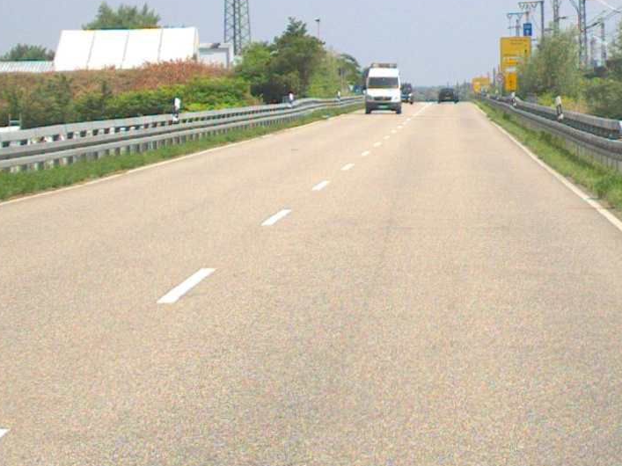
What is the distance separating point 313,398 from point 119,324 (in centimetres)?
466

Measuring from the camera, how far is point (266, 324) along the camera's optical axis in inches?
757

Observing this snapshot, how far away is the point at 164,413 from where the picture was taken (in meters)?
14.2

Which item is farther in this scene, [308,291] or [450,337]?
[308,291]

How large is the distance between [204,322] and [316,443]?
640 centimetres

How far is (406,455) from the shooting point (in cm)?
1259

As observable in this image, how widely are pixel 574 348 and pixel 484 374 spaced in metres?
1.75

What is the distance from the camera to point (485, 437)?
1326cm

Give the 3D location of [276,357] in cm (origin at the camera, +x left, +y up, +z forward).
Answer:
(19, -69, 1695)

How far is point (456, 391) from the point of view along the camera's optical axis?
49.7ft

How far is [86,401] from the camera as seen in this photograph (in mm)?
14742

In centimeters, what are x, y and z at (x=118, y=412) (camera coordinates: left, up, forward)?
(90, -83, 1419)

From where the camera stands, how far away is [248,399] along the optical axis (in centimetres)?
1477

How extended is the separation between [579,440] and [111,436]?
204 centimetres

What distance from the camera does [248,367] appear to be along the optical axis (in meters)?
16.4

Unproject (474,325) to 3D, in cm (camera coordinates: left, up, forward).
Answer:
(-104, -59, 1917)

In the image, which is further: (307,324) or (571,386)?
(307,324)

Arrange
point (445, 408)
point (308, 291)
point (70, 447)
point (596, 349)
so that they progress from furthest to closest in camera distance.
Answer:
1. point (308, 291)
2. point (596, 349)
3. point (445, 408)
4. point (70, 447)

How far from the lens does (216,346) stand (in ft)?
58.3

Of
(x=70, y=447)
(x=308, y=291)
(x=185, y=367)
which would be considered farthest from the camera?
(x=308, y=291)

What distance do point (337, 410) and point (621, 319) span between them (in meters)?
5.55

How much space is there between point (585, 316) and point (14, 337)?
156 inches

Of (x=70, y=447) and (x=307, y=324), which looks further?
(x=307, y=324)
